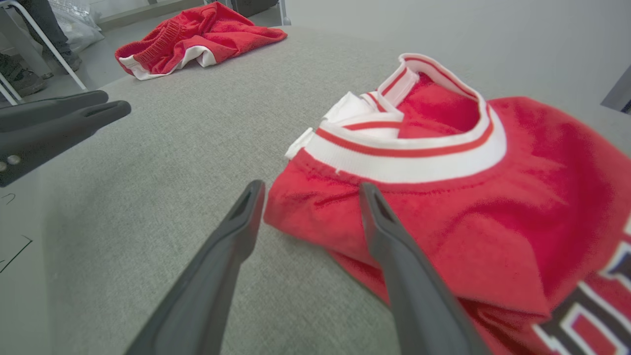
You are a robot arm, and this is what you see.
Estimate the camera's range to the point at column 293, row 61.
0.324 m.

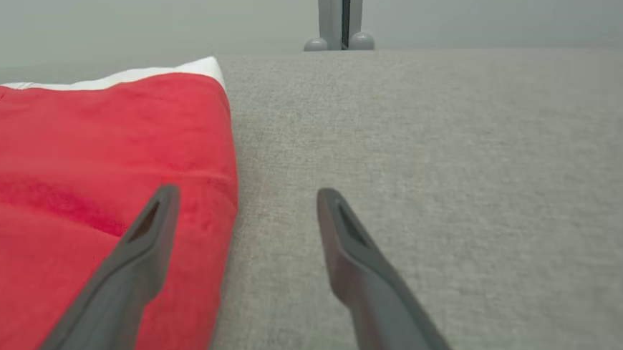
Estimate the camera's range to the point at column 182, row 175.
0.137 m.

